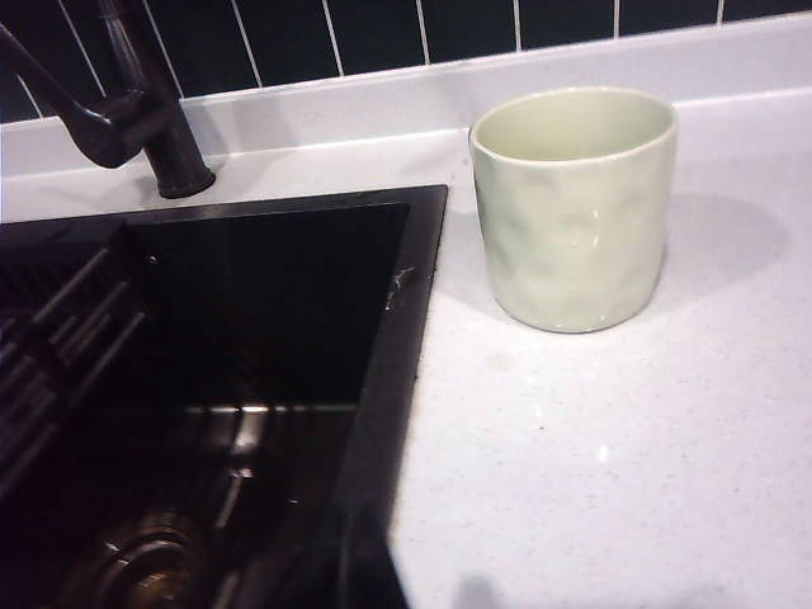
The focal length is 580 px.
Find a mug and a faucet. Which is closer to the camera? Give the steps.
Mug: pixel (574, 164), depth ≈ 22.6 cm
Faucet: pixel (111, 130), depth ≈ 41.8 cm
Depths: 22.6 < 41.8
Closer to the camera: mug
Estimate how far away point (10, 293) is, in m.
0.48
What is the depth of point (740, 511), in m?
0.20
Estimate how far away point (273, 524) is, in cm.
44.6
